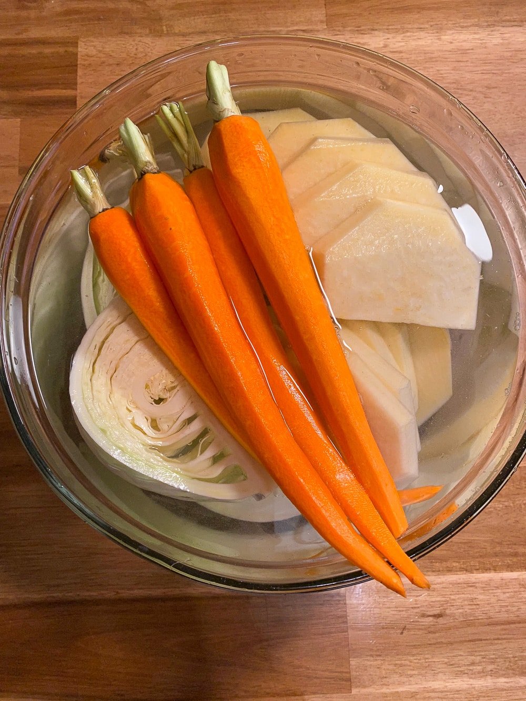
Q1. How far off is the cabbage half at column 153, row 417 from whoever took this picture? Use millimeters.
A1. 348

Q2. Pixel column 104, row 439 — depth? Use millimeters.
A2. 338

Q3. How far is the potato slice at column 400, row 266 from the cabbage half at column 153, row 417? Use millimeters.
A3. 131

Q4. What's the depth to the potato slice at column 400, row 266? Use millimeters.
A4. 343

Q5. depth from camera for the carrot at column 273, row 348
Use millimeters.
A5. 344

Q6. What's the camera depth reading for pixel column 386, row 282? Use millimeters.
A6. 343

